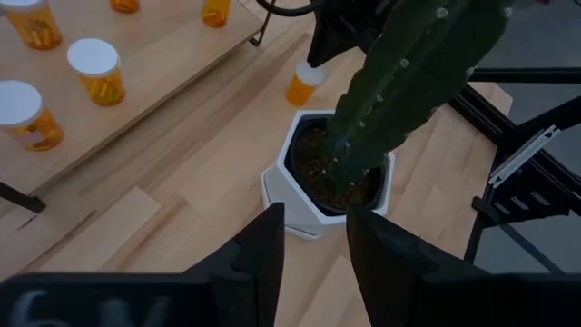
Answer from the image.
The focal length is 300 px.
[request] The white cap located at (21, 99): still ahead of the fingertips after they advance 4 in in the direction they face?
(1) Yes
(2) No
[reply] (1)
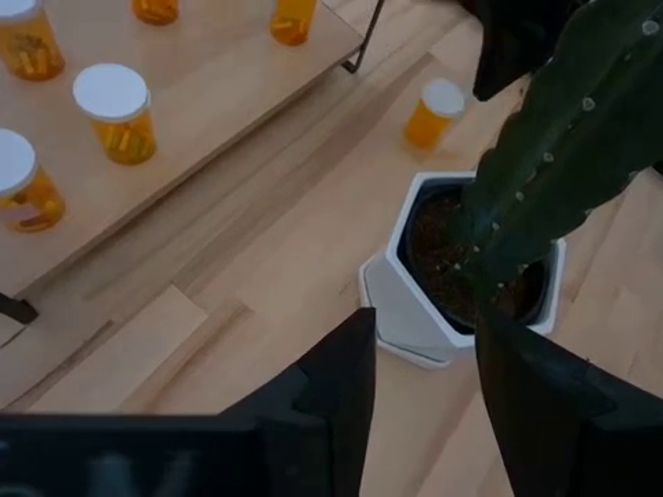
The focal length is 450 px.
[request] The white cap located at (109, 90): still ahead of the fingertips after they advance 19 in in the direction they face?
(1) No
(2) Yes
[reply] (1)
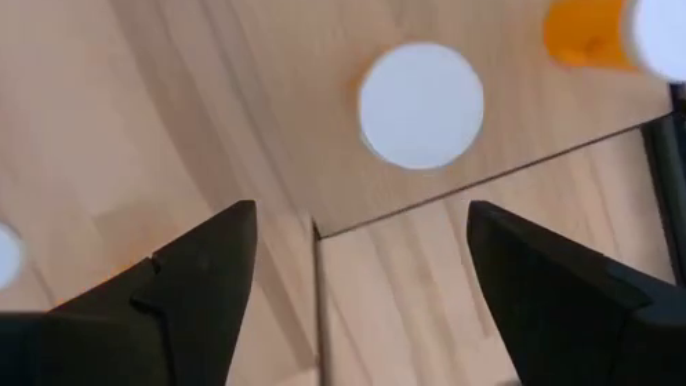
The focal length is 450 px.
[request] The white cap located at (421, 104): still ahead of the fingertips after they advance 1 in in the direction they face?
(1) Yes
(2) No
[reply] (1)
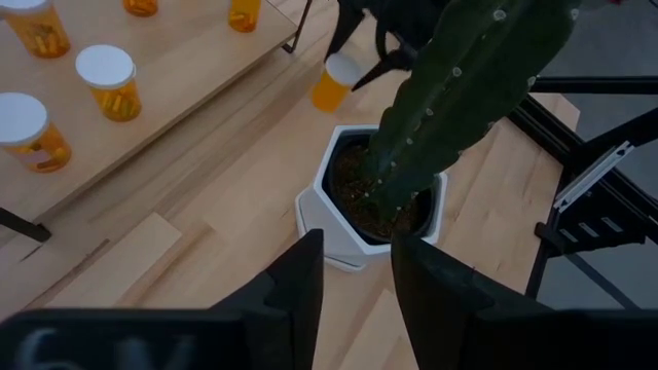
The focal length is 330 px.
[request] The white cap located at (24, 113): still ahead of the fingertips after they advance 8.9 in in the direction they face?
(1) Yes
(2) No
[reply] (2)
